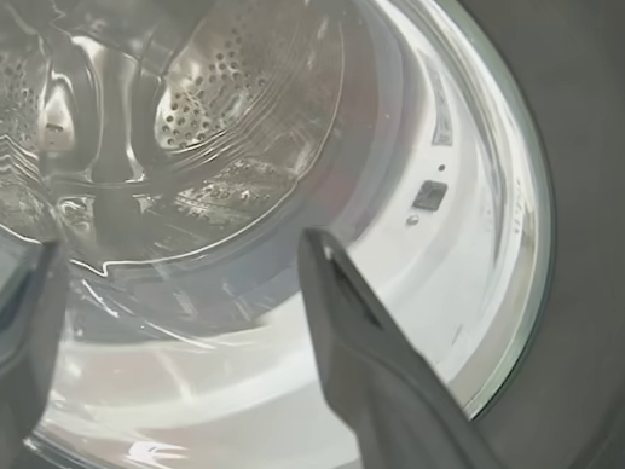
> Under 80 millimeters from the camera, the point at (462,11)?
no
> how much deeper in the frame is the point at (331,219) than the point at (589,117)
225 millimeters
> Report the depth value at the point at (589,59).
181 millimeters
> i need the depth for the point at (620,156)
194 millimeters
